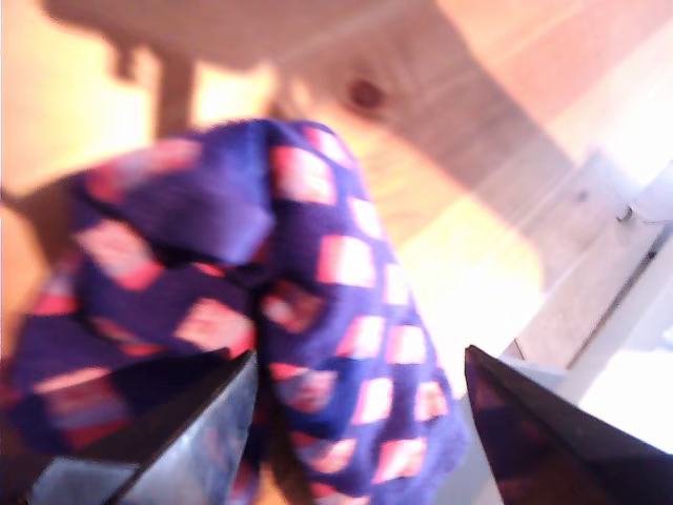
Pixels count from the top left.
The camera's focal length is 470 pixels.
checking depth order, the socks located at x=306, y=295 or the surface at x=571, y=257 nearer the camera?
socks located at x=306, y=295
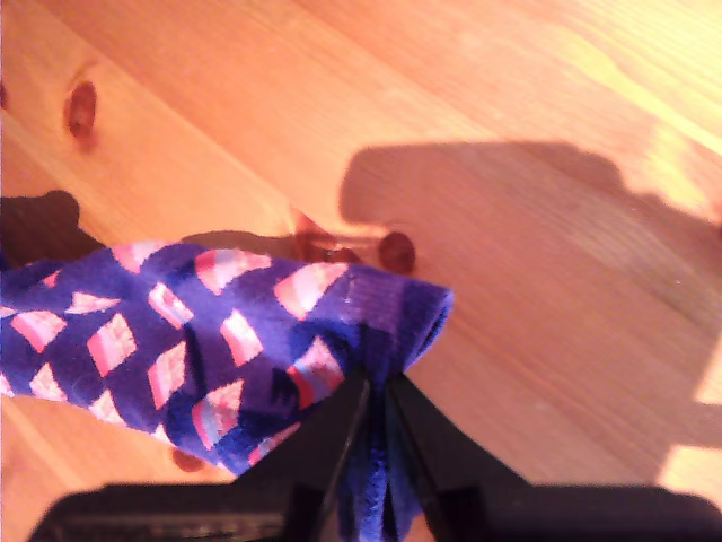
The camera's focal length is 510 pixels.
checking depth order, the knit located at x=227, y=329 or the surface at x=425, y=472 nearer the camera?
surface at x=425, y=472
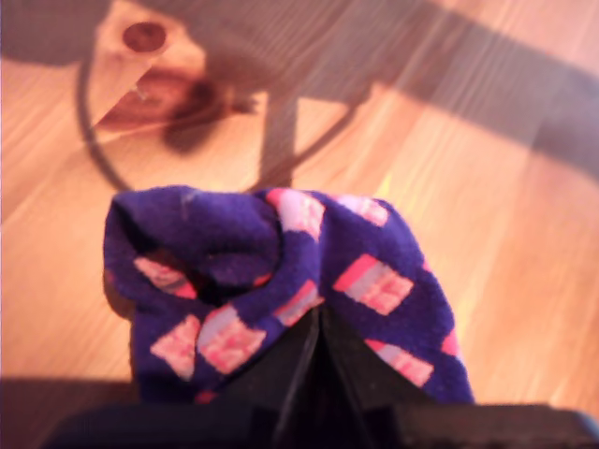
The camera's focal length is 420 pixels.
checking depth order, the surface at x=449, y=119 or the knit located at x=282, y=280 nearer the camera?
knit located at x=282, y=280
